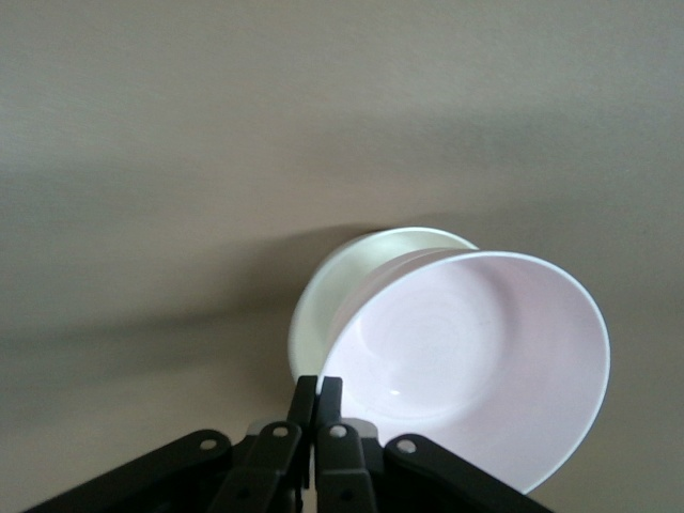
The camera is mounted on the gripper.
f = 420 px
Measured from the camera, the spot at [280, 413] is 26 cm away.
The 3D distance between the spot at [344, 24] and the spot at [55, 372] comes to 24 cm.
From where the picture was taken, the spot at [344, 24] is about 21 cm away.
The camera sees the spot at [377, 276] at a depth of 17 cm.
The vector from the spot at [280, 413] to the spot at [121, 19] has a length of 22 cm.
